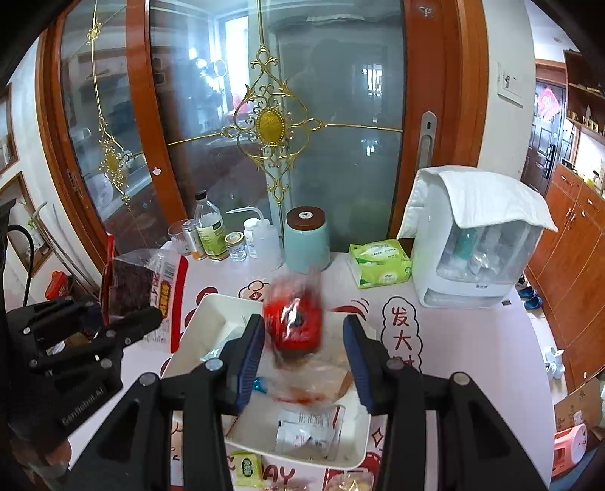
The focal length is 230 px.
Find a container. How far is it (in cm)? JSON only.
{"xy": [236, 244], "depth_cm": 58.5}
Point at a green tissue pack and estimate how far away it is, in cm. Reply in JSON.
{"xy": [379, 263], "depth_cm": 48.9}
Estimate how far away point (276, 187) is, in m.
0.561
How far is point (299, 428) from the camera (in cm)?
25.6
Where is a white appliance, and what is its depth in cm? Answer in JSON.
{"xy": [461, 268], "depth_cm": 37.7}
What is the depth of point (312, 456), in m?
0.244
